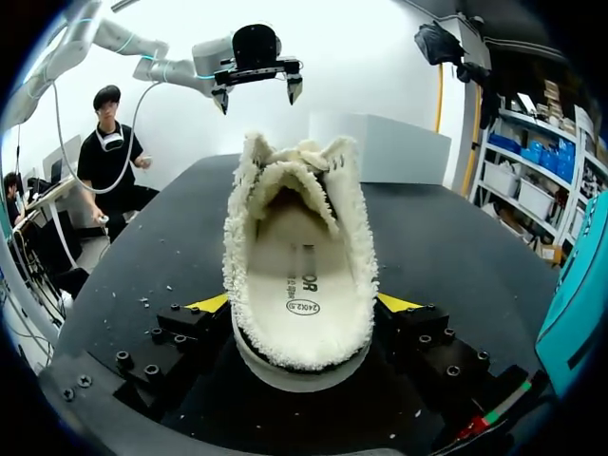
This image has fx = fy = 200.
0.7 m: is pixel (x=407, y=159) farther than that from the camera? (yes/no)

no

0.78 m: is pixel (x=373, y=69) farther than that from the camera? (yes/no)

yes

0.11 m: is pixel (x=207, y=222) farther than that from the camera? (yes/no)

yes

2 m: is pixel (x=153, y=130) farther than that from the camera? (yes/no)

no

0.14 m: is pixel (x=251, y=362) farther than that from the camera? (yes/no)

no

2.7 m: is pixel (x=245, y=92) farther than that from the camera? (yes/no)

no

